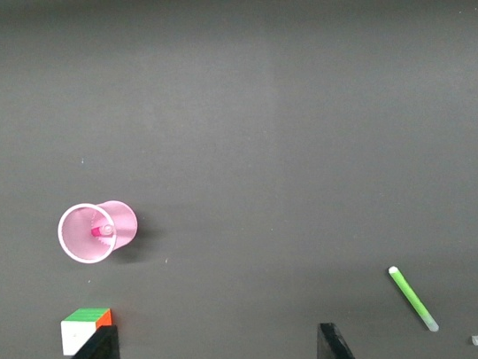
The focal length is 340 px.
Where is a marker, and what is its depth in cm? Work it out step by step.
Position in the image: (394, 272)
Opposite edges: (390, 267), (436, 331)
Apparent size = sqrt((436 - 390)^2 + (331 - 267)^2) = 79 px
True size: about 13.8 cm
Distance = focal length * true size / apparent size = 340 * 13.8 / 79 = 59.4 cm
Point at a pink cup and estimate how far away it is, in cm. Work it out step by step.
Position in the image: (91, 230)
Opposite edges: (58, 236), (136, 228)
Apparent size = sqrt((136 - 58)^2 + (236 - 228)^2) = 78 px
True size: about 12.0 cm
Distance = focal length * true size / apparent size = 340 * 12.0 / 78 = 52.3 cm
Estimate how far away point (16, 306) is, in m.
0.637
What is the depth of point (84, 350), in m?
0.124
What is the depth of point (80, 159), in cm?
59.3
